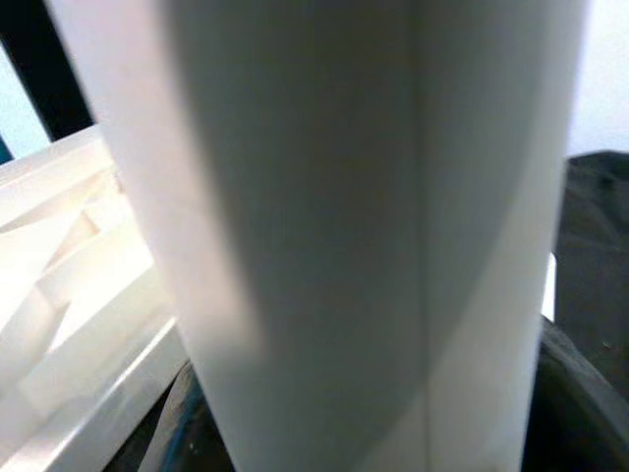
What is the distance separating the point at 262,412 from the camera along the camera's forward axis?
0.061 metres

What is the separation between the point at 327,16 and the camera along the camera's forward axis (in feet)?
0.122

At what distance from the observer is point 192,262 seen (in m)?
0.054

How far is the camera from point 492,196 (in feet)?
0.169

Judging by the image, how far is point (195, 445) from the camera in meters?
0.061

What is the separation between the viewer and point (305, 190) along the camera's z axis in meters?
0.044

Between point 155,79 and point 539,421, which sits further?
point 539,421

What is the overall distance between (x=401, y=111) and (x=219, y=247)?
2.7 cm

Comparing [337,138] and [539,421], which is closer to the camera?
[337,138]

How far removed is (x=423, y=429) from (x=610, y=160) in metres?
0.492

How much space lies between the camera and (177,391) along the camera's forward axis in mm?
69

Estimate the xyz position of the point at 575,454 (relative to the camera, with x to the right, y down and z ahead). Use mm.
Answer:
(40, 34, 61)

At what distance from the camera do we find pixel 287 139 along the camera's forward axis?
4.2 cm

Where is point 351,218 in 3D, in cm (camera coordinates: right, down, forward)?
(0.4, -0.1, 4.5)

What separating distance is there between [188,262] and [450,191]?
0.115 feet

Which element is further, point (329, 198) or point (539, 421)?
point (539, 421)

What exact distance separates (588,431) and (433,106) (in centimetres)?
5.4

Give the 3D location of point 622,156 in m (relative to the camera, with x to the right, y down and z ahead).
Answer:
(0.330, -0.080, 0.425)

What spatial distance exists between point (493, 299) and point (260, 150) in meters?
0.039

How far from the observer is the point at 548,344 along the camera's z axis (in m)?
0.067
